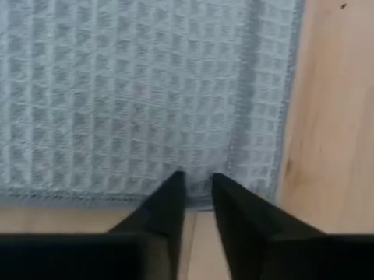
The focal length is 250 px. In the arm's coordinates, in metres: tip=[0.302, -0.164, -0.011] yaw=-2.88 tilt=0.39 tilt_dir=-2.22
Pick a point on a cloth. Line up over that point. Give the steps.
Cloth: at (103, 93)
Spot straight below the gripper: (199, 186)
Error right in the picture ~ -0.038 m
Error up in the picture ~ 0.039 m
Picture right, in the arm's axes = (cos(yaw), sin(yaw)) = (cos(-2.88), sin(-2.88)) = (-0.966, -0.259)
Picture up, in the arm's axes = (-sin(yaw), cos(yaw)) = (0.259, -0.966)
Move = error right * picture right + error up * picture up = -0.038 * (-0.966, -0.259) + 0.039 * (0.259, -0.966) = (0.047, -0.028) m
New position = tip + move = (0.302, -0.164) + (0.047, -0.028) = (0.349, -0.192) m
Length of the move = sqrt(0.047**2 + (-0.028)**2) = 0.055 m
Lined up to begin with (within 0.02 m)? 0.055 >= 0.02, so no
